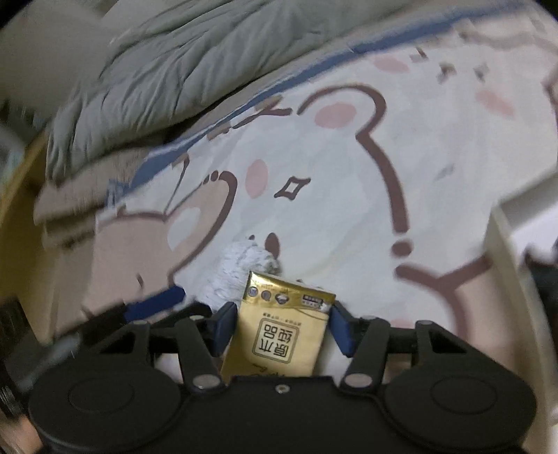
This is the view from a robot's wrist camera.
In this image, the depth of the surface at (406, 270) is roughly one hundred fifty-six millimetres.
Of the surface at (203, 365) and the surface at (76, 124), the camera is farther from the surface at (76, 124).
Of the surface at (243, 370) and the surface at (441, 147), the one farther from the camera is the surface at (441, 147).
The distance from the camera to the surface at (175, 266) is two hundred eighty-seven millimetres.
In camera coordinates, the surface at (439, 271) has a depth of one hundred forty-four millimetres.
